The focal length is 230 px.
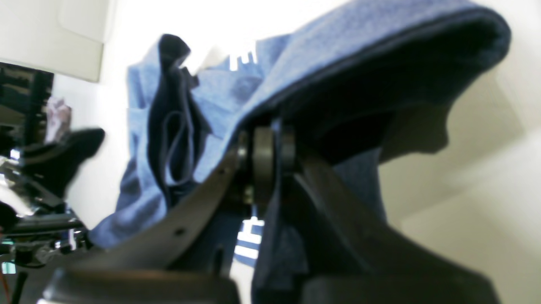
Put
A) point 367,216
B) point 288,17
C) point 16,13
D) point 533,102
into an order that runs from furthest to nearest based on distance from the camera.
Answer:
point 16,13
point 288,17
point 533,102
point 367,216

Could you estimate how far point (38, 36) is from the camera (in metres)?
0.48

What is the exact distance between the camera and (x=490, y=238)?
0.09 metres

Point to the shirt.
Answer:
(296,55)

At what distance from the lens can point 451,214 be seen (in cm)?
10.0

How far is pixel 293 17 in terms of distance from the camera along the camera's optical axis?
170 millimetres

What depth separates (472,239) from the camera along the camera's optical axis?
0.312ft

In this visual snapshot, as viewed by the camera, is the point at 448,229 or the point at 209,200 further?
the point at 448,229

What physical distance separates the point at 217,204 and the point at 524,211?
0.11 metres

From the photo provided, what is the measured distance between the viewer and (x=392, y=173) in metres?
0.11

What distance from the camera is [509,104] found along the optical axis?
89 mm

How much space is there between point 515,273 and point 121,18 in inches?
24.83

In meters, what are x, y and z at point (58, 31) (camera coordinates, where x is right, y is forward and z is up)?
(-0.469, 0.501, 0.265)

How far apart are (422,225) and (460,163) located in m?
0.03

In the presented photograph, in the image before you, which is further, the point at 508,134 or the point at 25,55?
the point at 25,55

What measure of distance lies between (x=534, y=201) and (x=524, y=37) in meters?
0.06

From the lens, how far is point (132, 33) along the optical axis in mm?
413

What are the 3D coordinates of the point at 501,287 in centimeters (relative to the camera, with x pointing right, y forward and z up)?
(9.0, 8.9, -5.3)
